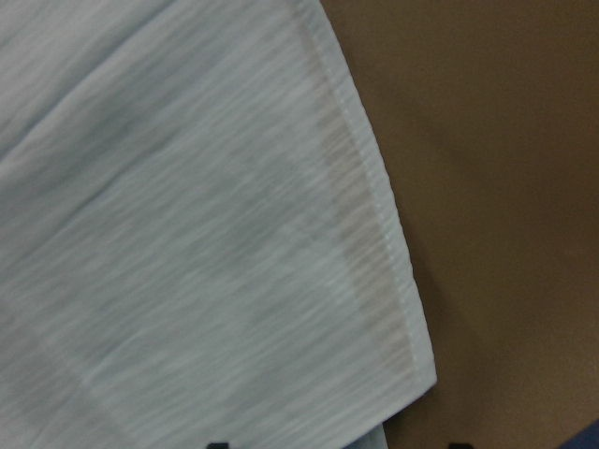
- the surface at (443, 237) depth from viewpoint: 14.6 centimetres.
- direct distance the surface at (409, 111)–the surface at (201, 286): 9.2 centimetres.
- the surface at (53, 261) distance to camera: 14.9 centimetres.
